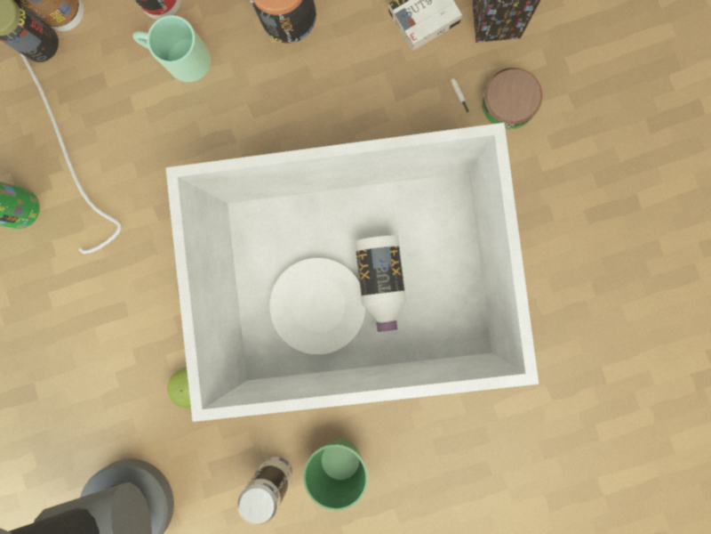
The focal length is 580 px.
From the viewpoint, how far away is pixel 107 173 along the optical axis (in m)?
0.921

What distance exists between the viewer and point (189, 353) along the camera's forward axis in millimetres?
680

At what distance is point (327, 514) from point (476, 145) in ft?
1.914

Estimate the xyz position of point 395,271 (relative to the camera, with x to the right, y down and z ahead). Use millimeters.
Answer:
(58, 6, 827)

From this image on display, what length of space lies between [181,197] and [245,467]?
0.439m

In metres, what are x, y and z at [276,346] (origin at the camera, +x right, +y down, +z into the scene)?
(-0.121, 0.122, 0.893)

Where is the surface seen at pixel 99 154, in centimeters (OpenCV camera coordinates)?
(-40.8, -17.9, 92.3)

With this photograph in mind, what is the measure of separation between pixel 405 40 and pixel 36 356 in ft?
2.496

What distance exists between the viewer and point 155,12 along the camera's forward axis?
90.3 centimetres

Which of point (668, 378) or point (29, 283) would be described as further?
point (29, 283)

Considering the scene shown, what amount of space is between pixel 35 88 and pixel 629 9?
0.939 metres

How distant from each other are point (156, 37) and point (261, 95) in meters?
0.172

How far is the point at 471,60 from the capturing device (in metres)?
0.895

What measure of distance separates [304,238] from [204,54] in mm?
318

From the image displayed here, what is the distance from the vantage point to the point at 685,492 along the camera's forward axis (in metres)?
0.854

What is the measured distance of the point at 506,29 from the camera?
33.72 inches

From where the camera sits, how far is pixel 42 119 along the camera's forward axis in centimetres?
93.1

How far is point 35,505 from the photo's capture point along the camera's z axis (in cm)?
90.8

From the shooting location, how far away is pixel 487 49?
894 mm
